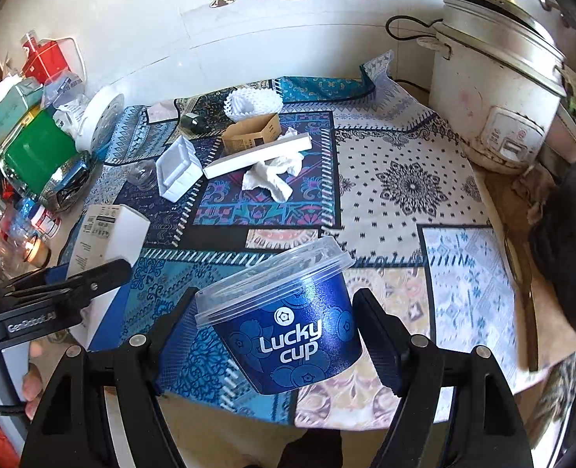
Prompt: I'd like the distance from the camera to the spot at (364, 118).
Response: 39.0 centimetres

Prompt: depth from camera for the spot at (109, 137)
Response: 43.5 centimetres

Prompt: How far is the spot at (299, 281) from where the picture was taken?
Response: 8.7 centimetres

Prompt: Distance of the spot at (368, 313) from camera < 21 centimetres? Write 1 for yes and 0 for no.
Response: 1

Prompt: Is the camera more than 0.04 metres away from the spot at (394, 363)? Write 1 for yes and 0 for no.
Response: 1

